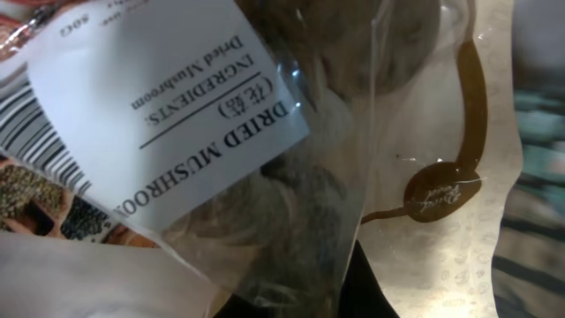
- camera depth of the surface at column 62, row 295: 232 mm.
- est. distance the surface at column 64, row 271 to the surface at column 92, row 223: 44 mm.
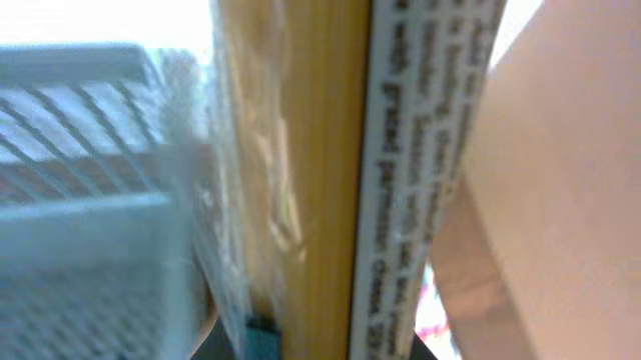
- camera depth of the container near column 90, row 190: 446 mm.
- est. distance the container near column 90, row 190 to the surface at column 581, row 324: 653 mm.
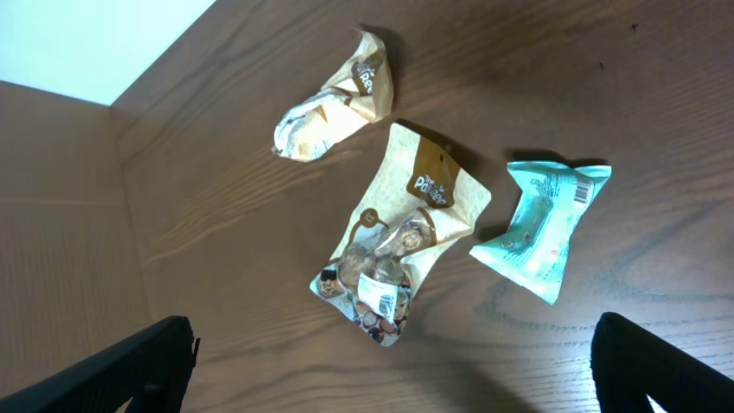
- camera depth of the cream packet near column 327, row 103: 420 mm.
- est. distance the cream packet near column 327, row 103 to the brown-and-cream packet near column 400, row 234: 168 mm.
